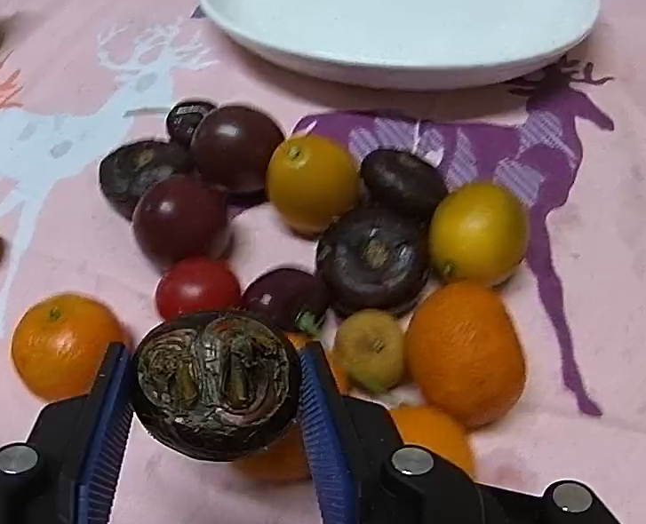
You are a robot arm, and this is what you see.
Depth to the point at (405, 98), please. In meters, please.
0.274
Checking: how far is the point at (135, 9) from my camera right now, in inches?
14.1
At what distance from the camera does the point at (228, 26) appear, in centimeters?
26.3
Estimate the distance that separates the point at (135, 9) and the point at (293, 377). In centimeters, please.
34.8
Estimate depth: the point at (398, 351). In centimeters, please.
17.2
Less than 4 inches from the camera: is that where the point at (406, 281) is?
no
